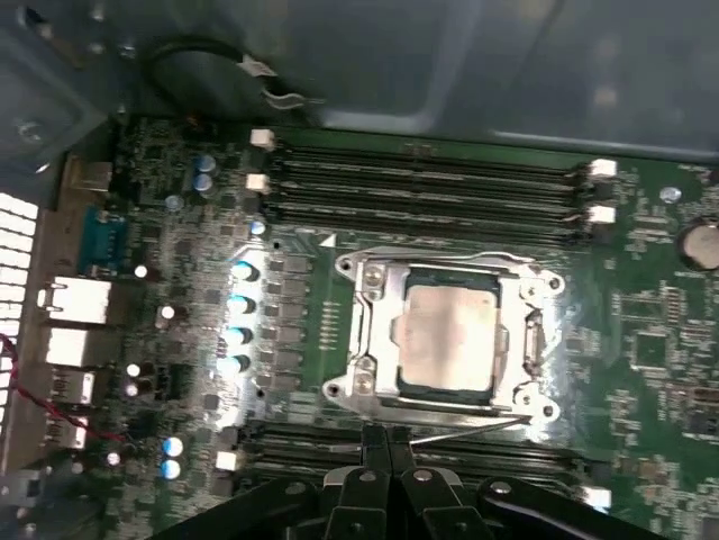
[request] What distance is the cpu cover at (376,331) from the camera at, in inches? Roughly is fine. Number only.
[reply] 8
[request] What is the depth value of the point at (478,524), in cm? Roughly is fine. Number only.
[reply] 9
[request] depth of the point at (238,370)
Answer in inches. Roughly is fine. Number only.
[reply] 7
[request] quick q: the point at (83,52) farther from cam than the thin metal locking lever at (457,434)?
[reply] No
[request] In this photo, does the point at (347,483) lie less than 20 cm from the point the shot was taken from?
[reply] Yes
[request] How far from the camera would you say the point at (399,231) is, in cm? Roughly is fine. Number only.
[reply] 20
